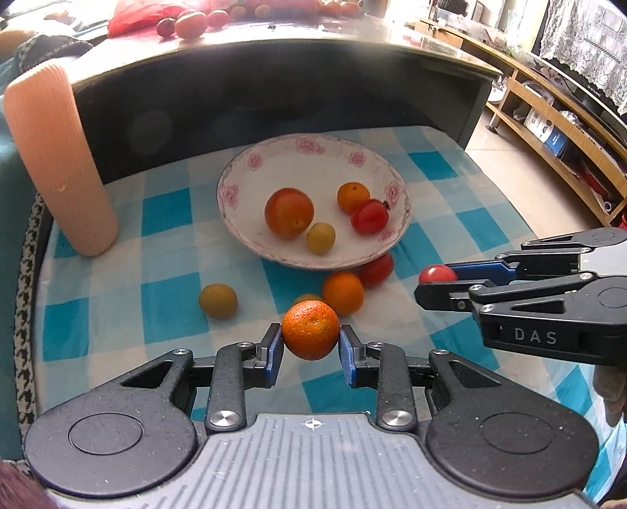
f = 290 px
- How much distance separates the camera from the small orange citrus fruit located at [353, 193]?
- 27.0 cm
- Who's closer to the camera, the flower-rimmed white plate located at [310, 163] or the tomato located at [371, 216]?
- the tomato
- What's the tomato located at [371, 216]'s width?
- 3.7 cm
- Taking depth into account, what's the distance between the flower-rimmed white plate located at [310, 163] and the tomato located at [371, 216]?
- 11.0 cm
